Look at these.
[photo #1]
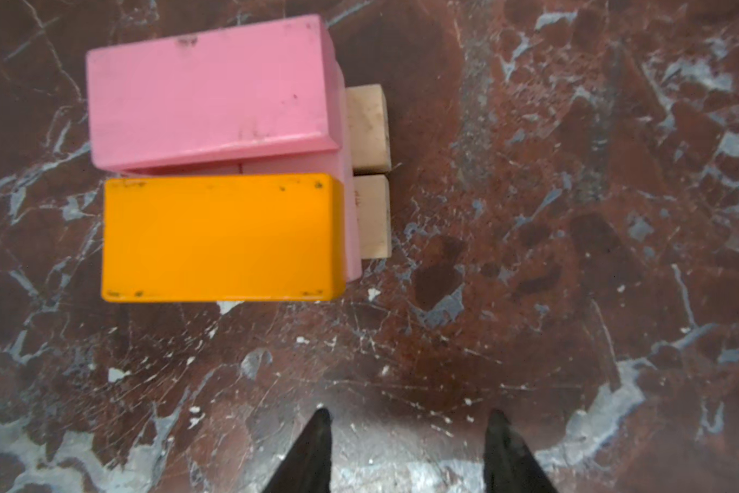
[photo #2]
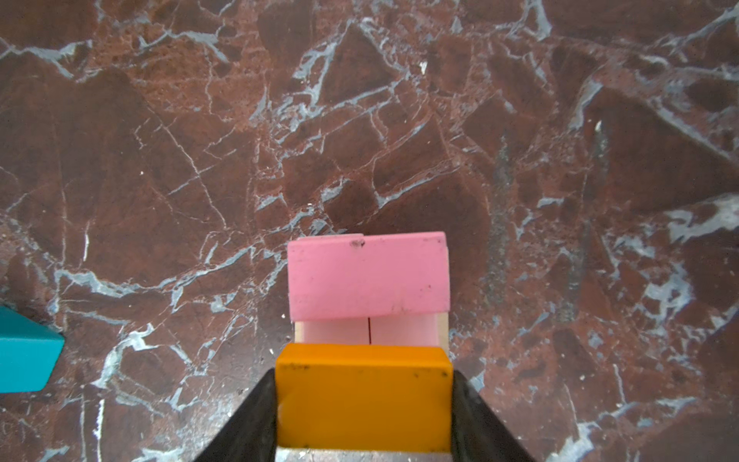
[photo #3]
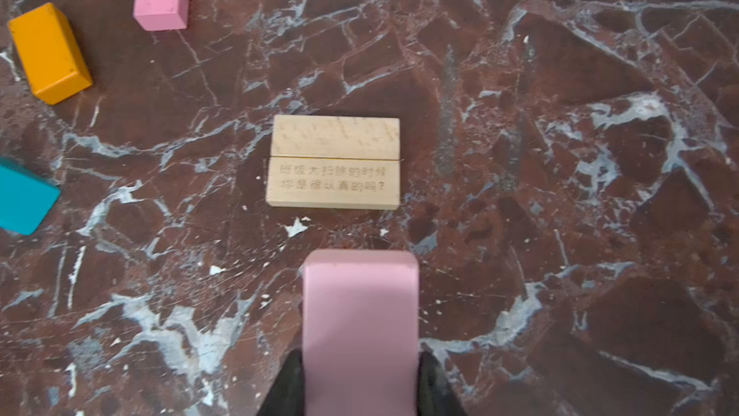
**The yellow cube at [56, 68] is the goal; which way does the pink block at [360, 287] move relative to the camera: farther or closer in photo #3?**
Farther

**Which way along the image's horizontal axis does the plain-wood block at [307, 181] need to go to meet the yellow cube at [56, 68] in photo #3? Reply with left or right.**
Left

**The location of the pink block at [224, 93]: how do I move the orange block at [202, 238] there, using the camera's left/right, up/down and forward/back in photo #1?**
Right by 0.5 cm / up by 3.3 cm / forward by 0.1 cm

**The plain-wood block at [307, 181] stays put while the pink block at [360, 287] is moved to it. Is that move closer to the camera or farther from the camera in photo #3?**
Farther

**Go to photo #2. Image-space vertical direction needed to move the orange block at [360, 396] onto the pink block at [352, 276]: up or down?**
Up

